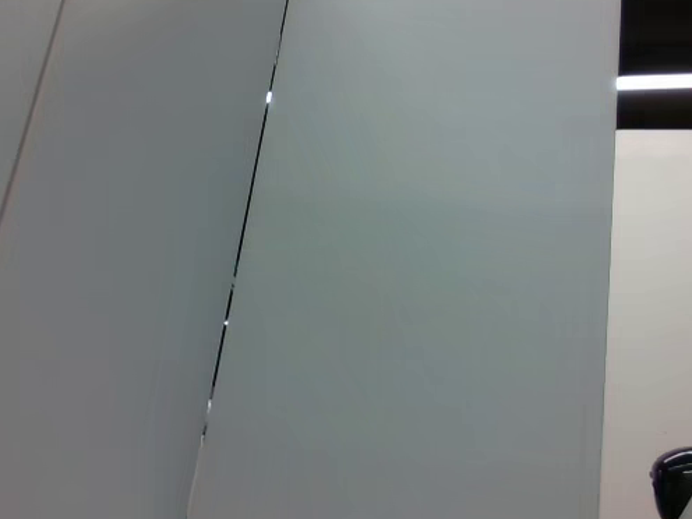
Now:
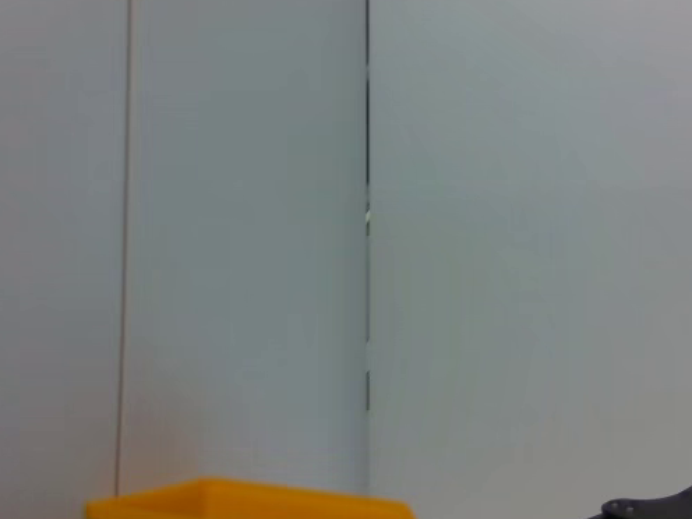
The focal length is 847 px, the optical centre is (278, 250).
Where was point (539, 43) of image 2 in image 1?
[401, 301]
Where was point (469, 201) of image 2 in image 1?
[310, 445]
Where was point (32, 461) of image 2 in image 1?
out of view
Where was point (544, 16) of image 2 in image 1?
[410, 276]
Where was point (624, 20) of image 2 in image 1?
[483, 299]
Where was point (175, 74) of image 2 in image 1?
[38, 260]
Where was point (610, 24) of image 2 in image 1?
[470, 299]
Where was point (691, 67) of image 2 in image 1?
[539, 359]
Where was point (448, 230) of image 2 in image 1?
[283, 472]
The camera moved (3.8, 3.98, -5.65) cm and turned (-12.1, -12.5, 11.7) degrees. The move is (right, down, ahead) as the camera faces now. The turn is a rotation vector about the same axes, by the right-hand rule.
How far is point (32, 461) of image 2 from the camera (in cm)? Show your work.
Same point in image 1: out of view, so can't triangulate
Estimated depth: about 55.5 cm
